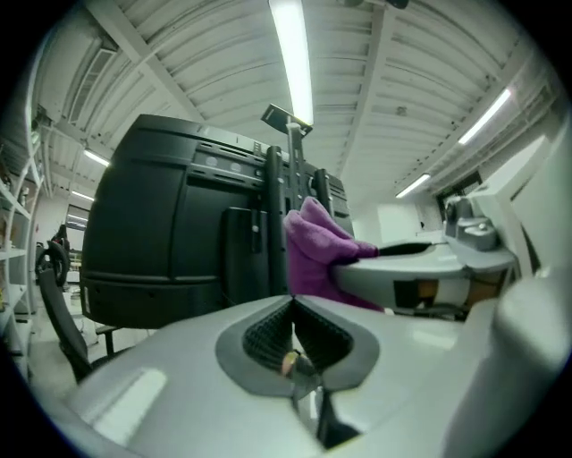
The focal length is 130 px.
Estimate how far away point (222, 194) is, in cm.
38.0
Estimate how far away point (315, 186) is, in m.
0.499
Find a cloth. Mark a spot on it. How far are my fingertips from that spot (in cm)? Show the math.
Where the fingertips would meet: at (298, 291), depth ≈ 11.0 cm
Cloth: at (313, 247), depth ≈ 11.5 cm
Ahead = object depth - fingertip depth = 11.5 - 11.0 = 0.5 cm
Right of the fingertips ≈ 1.3 cm
Down from the fingertips ≈ -3.8 cm
Straight-line distance = √(ahead² + right² + down²) = √(0.5² + 1.3² + (-3.8)²) = 4.0 cm
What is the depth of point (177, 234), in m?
0.286
